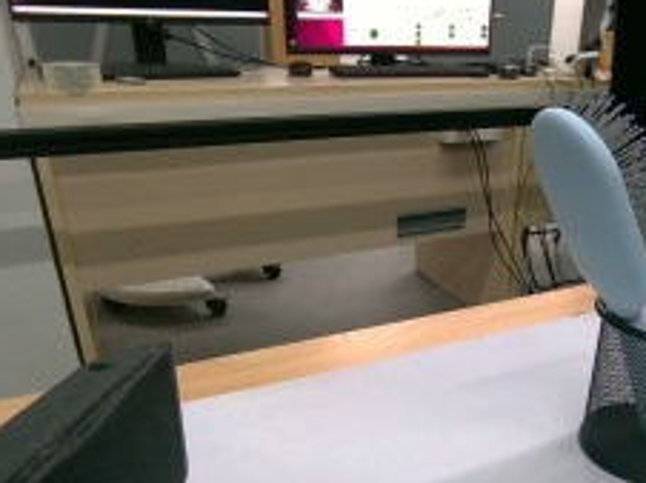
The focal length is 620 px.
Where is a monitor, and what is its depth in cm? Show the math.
Position in the image: (375, 18)
Opposite edges: (287, 22), (490, 22)
Size in the image = 490 - 287 = 203 px
True size ≈ 59.0 cm
Distance = focal length × true size / size in the image = 620 × 59.0 / 203 = 180.2 cm
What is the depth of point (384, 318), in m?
1.986
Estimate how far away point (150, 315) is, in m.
1.976
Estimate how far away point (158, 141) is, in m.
1.023
